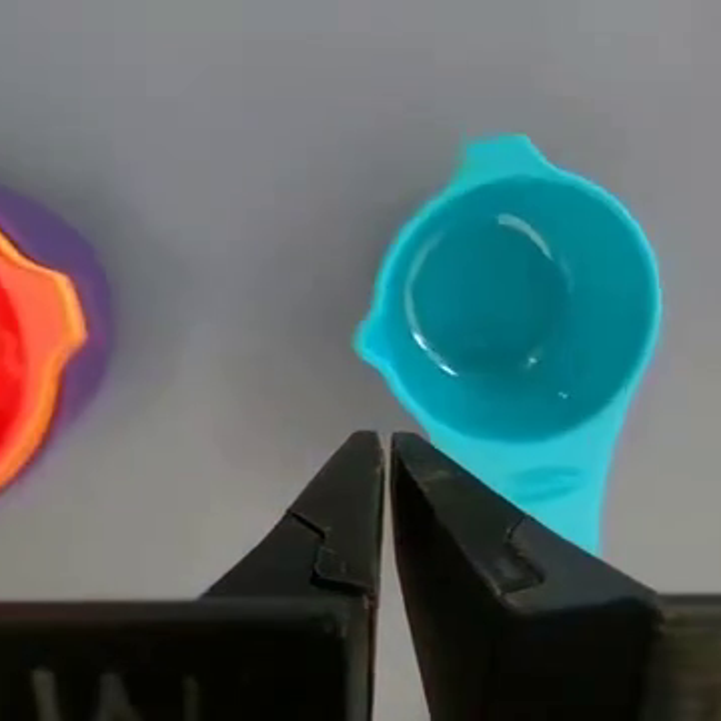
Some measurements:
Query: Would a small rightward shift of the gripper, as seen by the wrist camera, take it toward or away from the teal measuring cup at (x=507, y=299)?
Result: toward
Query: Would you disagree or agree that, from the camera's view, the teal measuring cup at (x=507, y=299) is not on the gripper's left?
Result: agree
